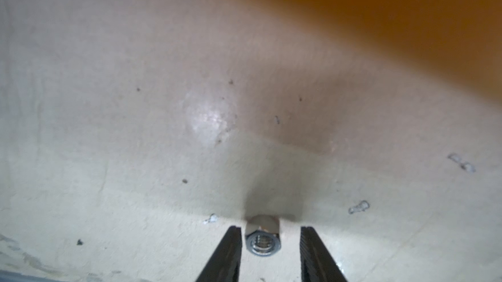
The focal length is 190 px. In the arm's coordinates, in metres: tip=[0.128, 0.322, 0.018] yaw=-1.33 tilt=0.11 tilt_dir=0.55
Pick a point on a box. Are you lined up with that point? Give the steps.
Box: pixel (385, 19)
Where the gripper would land: (271, 232)
Gap right in the image ≈ 0.040 m
Gap up in the image ≈ 0.091 m
Image right, in the arm's axes = (cos(yaw), sin(yaw)) = (cos(-1.33), sin(-1.33)) = (0.238, -0.971)
Image up, in the arm's axes = (-sin(yaw), cos(yaw)) = (0.971, 0.238)
Move = gap right × image right + gap up × image up = 0.040 × (0.238, -0.971) + 0.091 × (0.971, 0.238) = (0.098, -0.017) m
New position = tip + move = (0.128, 0.322) + (0.098, -0.017) = (0.226, 0.305) m
Distance to move = √(0.098² + (-0.017)²) = 0.099 m
Lined up (within 0.02 m)? 0.099 ≥ 0.02, so no
